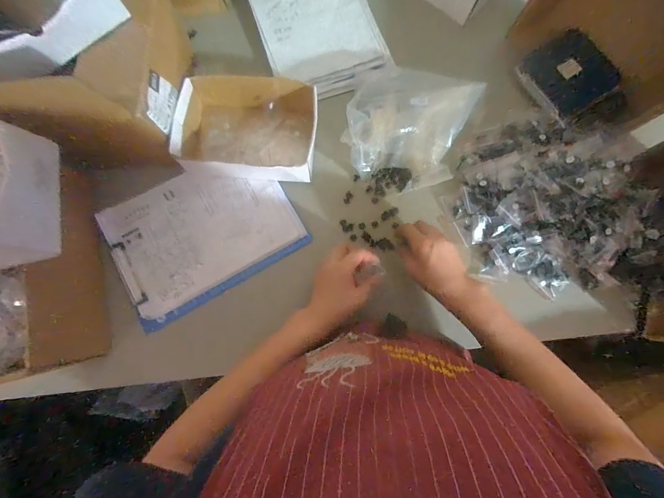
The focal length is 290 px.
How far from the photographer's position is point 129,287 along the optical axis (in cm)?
47.1

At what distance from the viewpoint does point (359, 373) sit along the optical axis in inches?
10.07

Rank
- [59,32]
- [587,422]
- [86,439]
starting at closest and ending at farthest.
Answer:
1. [587,422]
2. [59,32]
3. [86,439]

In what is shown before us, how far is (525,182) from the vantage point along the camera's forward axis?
463 mm

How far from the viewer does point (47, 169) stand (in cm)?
35.8

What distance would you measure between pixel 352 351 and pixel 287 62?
1.793 feet

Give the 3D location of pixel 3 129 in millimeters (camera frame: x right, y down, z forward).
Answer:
(-366, -134, 321)

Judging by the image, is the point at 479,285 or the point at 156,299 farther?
the point at 156,299

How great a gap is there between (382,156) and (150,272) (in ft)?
1.413

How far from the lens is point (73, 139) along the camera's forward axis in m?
0.442

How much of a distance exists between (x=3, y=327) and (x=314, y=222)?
459 millimetres

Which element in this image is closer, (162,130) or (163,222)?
(162,130)

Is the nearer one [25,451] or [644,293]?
[25,451]

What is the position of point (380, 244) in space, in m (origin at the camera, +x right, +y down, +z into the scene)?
(0.086, -0.008, 0.507)

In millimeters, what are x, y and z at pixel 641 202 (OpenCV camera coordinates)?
(498, -76, 464)

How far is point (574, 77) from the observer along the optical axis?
0.545 metres

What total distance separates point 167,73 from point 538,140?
0.650m

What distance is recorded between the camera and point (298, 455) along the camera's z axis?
0.615ft

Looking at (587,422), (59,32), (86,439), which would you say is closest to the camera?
(587,422)

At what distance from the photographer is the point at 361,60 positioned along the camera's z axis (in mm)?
568

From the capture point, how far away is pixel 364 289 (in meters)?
0.427

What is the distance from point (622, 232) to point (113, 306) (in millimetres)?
844

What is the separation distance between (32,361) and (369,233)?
498 mm
